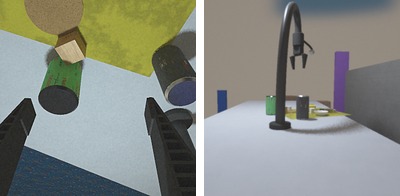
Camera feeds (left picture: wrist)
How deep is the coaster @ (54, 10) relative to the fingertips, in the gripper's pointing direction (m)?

About 0.27m.

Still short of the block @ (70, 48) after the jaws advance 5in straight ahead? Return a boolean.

True

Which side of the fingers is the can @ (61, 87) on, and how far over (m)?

0.07m left.

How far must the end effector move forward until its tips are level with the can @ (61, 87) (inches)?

About 6in.

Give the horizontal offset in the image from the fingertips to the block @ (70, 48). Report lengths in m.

0.05m left.

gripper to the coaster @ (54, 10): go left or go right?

Left.

